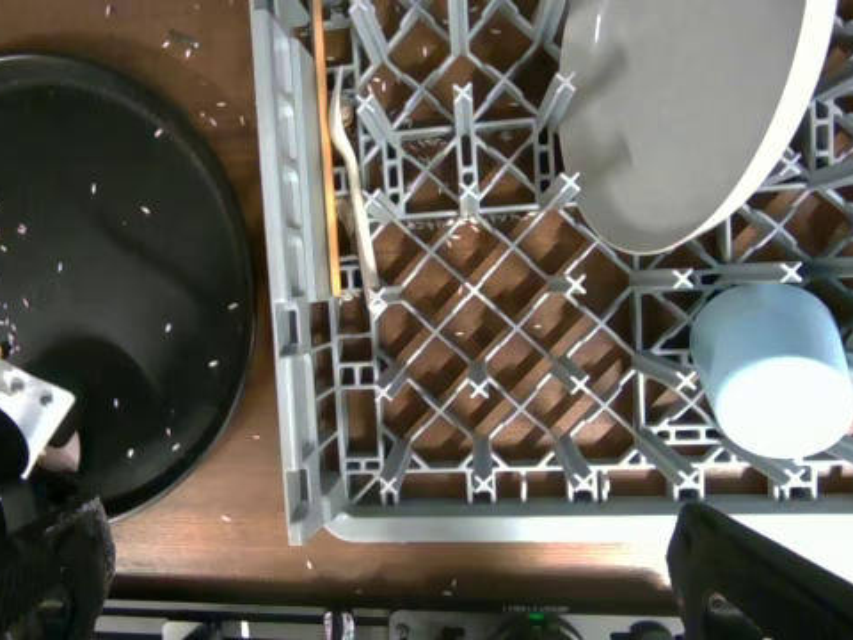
Along the tool axis, the white cup near [768, 354] sits beyond the tool tip by 17.9 cm.
The lateral offset of the white cup near [768, 354] from the gripper fingertips is 18.9 cm right.
